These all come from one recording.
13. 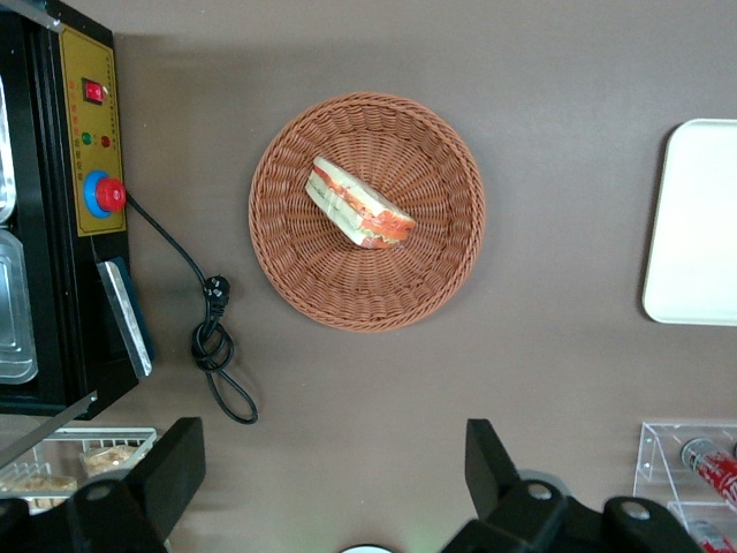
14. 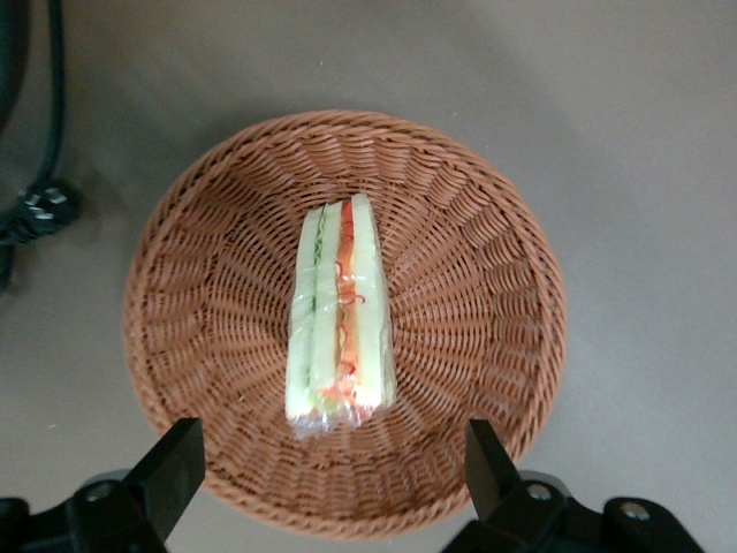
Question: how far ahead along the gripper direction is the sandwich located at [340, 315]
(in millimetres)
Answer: 85 millimetres.

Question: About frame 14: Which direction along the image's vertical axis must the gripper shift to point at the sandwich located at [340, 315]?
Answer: Up.

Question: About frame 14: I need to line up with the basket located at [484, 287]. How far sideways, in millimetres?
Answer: Right 95 millimetres.

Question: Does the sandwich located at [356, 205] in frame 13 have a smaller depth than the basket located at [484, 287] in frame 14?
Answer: No.

